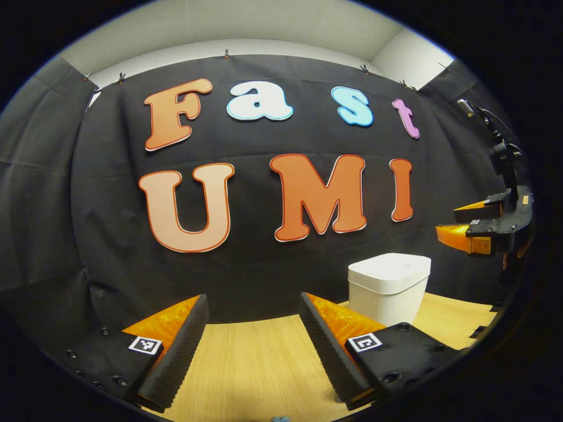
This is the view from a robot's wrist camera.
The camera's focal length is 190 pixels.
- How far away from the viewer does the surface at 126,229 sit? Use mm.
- 518 mm
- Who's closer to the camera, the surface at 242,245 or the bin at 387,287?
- The bin at 387,287
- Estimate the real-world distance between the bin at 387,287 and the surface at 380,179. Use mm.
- 486 mm
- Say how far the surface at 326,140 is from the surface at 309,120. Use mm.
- 108 mm
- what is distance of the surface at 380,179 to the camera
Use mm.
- 676 mm
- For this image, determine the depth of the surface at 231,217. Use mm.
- 596 mm
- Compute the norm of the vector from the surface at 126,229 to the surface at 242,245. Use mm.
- 449 mm
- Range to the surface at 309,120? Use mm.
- 636 mm
